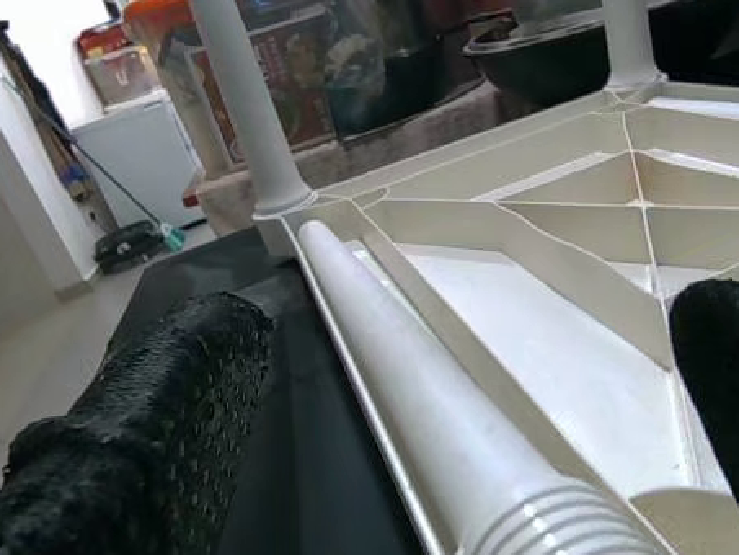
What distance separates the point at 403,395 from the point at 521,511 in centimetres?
9.1

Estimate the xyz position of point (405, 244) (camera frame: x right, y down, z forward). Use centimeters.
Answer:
(2.7, -2.4, 49.2)

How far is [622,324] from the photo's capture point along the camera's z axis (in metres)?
0.29

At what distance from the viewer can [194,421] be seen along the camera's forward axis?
74 mm

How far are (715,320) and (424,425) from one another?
128 millimetres

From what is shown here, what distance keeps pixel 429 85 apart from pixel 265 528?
90.3cm

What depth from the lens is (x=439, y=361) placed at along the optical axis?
9.25 inches

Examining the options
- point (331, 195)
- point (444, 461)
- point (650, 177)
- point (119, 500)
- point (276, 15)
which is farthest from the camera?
point (276, 15)

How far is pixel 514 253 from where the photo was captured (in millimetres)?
403

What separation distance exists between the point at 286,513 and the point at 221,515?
0.20 meters

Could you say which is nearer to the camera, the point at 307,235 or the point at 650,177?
the point at 650,177

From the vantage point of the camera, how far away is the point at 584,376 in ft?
0.92

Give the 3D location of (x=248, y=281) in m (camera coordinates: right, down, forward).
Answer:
(-0.098, 0.003, 0.562)

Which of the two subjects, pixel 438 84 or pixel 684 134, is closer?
pixel 684 134

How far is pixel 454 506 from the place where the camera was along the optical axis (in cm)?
16.0

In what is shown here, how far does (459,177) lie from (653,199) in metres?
0.16

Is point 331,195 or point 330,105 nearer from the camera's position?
point 331,195

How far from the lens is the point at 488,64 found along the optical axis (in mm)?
817

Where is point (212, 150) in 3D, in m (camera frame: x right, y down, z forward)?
(-0.245, -0.200, 1.076)

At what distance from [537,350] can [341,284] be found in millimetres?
106

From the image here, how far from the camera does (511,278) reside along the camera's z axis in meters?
0.39

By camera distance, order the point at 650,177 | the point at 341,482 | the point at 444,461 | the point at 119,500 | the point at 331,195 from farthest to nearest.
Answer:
1. the point at 331,195
2. the point at 650,177
3. the point at 341,482
4. the point at 444,461
5. the point at 119,500

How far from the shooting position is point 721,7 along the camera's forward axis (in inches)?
26.85
